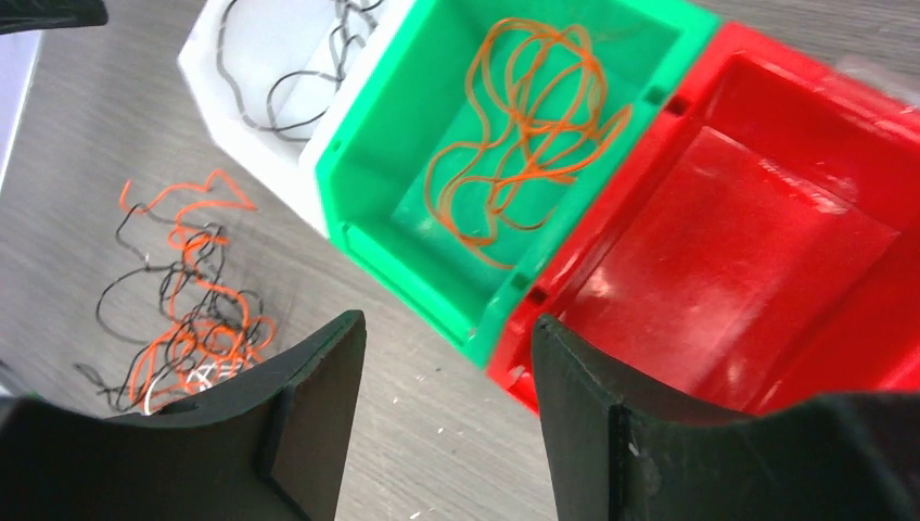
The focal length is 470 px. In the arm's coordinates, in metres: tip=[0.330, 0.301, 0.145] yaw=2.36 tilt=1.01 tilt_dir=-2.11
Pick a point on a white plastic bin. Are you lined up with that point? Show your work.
White plastic bin: pixel (276, 33)
Spot straight below the gripper: (492, 320)
Offset right in the image: about -0.149 m
Offset up in the image: about 0.179 m
Image right, in the arm's axes = (cos(yaw), sin(yaw)) = (cos(2.36), sin(2.36)) = (-0.710, 0.704)
Image up, in the arm's axes = (-sin(yaw), cos(yaw)) = (-0.704, -0.710)
Move = offset right * image right + offset up * image up = -0.149 * (-0.710, 0.704) + 0.179 * (-0.704, -0.710) = (-0.020, -0.232) m
Target = tip + move = (0.330, 0.301) + (-0.020, -0.232) = (0.310, 0.069) m
Distance to move = sqrt((-0.020)^2 + (-0.232)^2) = 0.233 m
Lined up (within 0.02 m)? 0.233 >= 0.02, so no
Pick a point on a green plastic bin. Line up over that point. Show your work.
Green plastic bin: pixel (410, 116)
Spot straight below the gripper: (492, 320)
Offset right in the image: about -0.052 m
Offset up in the image: about 0.108 m
Image right, in the arm's axes = (cos(yaw), sin(yaw)) = (cos(2.36), sin(2.36)) = (-0.710, 0.704)
Image up, in the arm's axes = (-sin(yaw), cos(yaw)) = (-0.704, -0.710)
Move = offset right * image right + offset up * image up = -0.052 * (-0.710, 0.704) + 0.108 * (-0.704, -0.710) = (-0.039, -0.113) m
Target = tip + move = (0.330, 0.301) + (-0.039, -0.113) = (0.291, 0.188) m
Distance to move = sqrt((-0.039)^2 + (-0.113)^2) = 0.120 m
Lined up before moving (within 0.02 m)? 0.120 >= 0.02, so no
